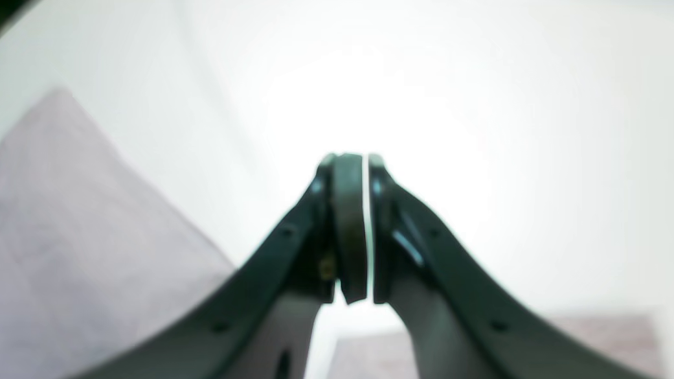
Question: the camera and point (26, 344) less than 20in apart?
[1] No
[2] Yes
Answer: [2]

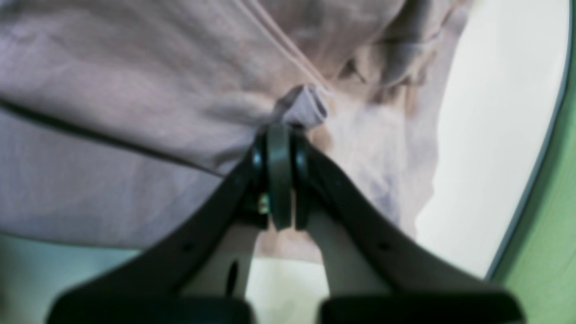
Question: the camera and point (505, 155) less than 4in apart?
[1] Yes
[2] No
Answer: [2]

